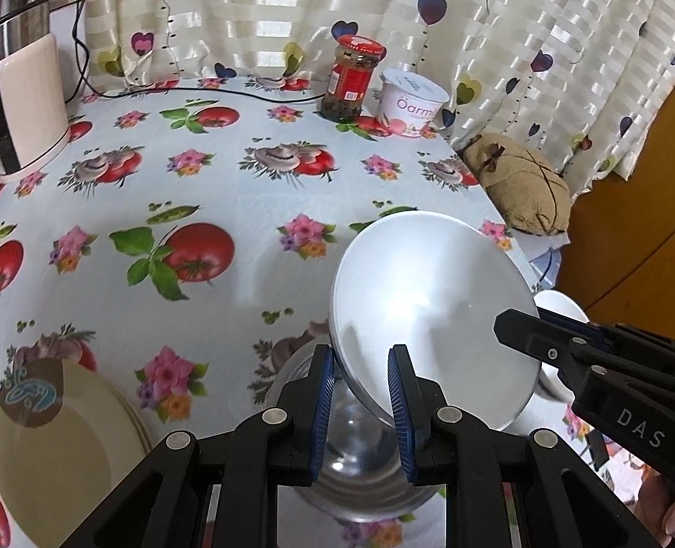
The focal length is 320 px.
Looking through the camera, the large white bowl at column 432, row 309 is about 7 inches away.
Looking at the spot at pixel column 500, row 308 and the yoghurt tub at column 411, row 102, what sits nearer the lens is the spot at pixel column 500, row 308.
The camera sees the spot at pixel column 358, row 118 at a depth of 19 inches.
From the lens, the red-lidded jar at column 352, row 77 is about 15 inches away.
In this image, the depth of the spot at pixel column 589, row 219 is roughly 30 inches.
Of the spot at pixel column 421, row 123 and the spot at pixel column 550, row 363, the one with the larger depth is the spot at pixel column 421, row 123.
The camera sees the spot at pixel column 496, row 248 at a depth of 6 inches.
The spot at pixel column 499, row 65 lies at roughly 19 inches from the camera.
